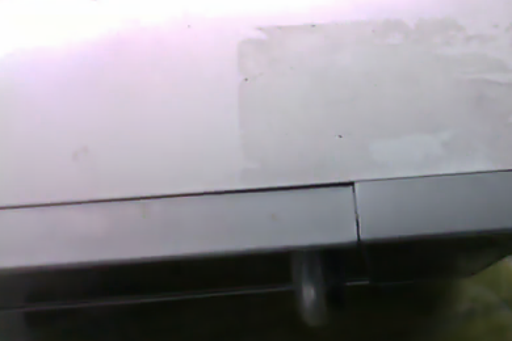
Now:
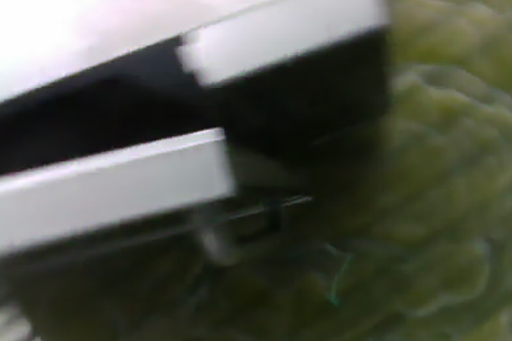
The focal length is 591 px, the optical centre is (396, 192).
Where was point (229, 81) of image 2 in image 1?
[381, 240]
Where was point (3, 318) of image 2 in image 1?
out of view
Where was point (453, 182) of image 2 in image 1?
out of view
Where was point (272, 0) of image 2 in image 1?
[447, 174]
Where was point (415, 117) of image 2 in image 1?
[487, 285]
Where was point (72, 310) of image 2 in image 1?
out of view
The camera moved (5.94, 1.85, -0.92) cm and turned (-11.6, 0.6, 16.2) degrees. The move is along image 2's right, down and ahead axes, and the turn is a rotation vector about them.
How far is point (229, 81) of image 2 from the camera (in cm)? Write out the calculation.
Same point in image 1: (381, 240)
Lens distortion: small
With the camera's turn undone = (381, 240) rotated by (11.6, -0.6, -16.2) degrees = (372, 125)
Shift in x = 372 - 229 = 143 px
Pixels from centre = 372 - 396 = -24 px
Depth = (focal length · move right - pixels from centre · move ahead) / shift = (591 · 5.94 - (-24) · (-0.92)) / 143 = (3510.54 - 22.08) / 143 = 3488.46 / 143 = 24.4 cm
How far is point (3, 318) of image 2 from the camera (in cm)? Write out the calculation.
Same point in image 1: out of view, so can't triangulate
Depth by eye ≈ 51.1 cm
